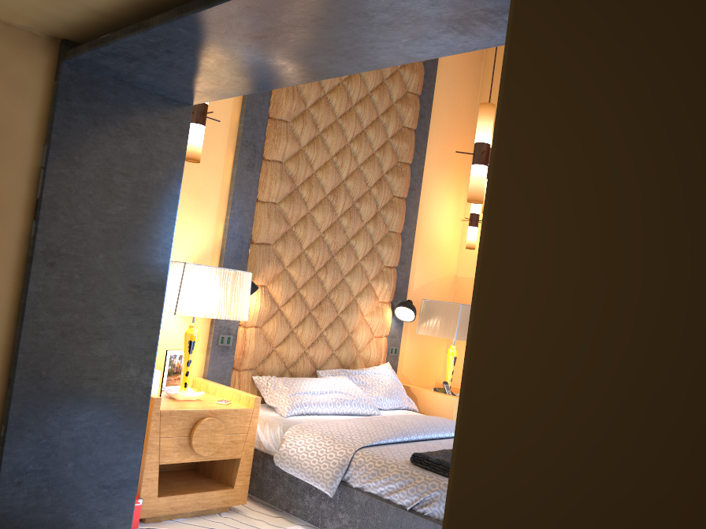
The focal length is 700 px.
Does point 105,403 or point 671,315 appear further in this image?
point 105,403

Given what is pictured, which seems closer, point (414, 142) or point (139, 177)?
point (139, 177)

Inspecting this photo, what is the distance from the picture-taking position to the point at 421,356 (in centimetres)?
626

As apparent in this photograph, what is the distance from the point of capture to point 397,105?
5733 millimetres

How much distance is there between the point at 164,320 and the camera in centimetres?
446

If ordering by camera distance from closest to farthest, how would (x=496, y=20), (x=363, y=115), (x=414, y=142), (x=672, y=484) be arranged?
(x=672, y=484)
(x=496, y=20)
(x=363, y=115)
(x=414, y=142)

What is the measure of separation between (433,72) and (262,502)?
150 inches

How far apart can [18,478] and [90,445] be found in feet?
0.95

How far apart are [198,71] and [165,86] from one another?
1.08 feet

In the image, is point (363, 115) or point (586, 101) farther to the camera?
point (363, 115)

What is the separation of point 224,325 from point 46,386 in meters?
2.01

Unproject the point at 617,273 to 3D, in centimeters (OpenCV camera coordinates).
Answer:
(17, 1, 45)

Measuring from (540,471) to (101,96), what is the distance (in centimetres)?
273

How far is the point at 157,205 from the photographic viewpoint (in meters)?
3.02

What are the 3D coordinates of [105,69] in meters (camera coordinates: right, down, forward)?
(-0.96, -0.76, 2.73)

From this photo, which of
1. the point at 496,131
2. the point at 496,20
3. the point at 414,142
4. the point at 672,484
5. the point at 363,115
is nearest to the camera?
the point at 672,484

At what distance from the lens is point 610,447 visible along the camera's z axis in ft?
1.45

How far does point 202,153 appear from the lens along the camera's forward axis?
4.58 metres

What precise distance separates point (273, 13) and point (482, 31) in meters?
0.58

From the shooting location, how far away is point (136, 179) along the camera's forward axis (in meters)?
2.95

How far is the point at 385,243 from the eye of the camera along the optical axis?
5714mm

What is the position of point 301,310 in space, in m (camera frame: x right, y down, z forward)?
(-0.38, 0.34, 5.12)

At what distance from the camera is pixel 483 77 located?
6611mm
